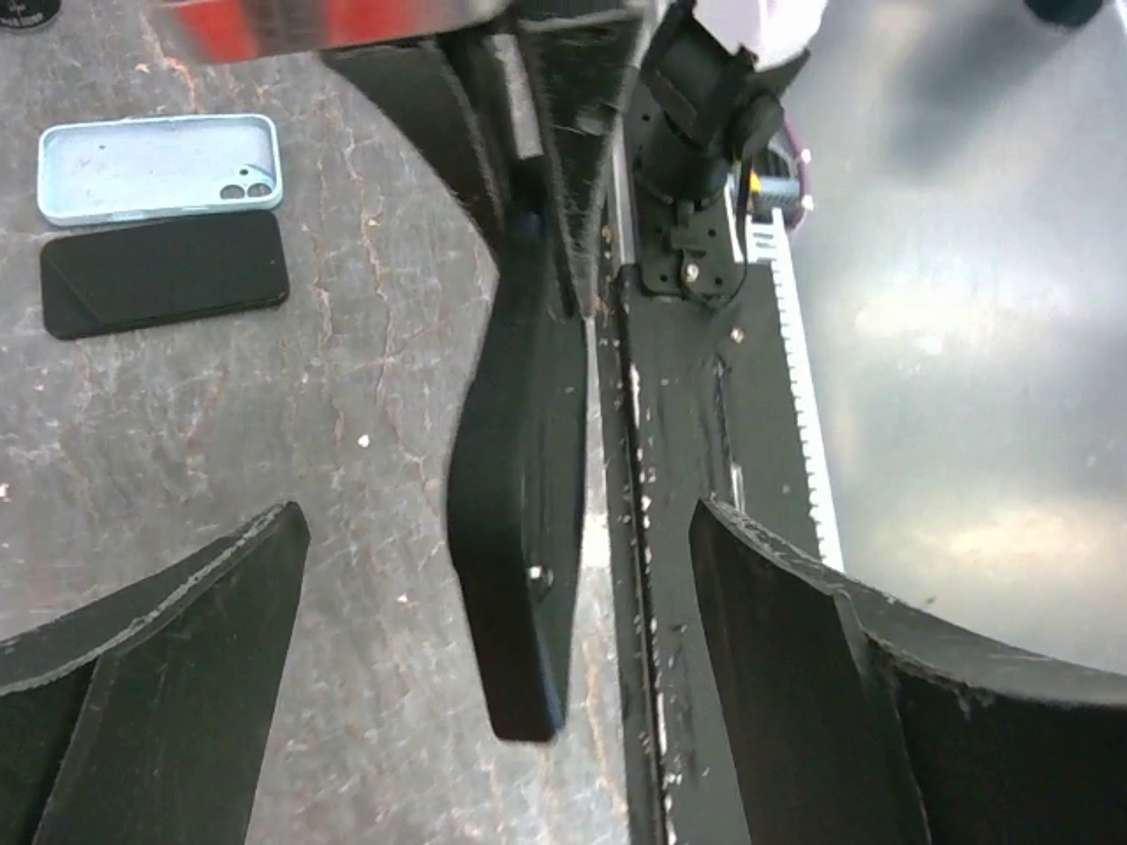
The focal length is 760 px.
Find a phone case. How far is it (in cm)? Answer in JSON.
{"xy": [150, 168], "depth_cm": 50.9}
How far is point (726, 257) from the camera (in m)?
0.539
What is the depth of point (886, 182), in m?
0.598
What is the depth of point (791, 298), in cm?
54.5
